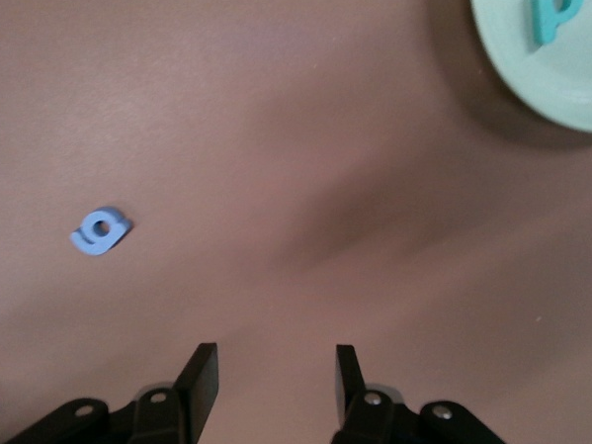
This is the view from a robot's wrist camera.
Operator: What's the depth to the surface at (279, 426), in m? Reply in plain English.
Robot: The distance from the camera to the surface at (279, 426) is 0.313 m.
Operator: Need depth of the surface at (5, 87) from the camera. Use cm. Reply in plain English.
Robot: The distance between the lens and the surface at (5, 87) is 22.5 cm.
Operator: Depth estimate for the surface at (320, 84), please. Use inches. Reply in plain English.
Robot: Along the camera's viewing axis, the surface at (320, 84) is 9.1 in out.
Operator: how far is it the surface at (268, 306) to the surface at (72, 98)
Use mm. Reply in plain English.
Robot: The surface at (72, 98) lies at a distance from the surface at (268, 306) of about 182 mm.
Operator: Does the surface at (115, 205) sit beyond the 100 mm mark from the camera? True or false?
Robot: true
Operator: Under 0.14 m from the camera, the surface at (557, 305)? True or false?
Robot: false
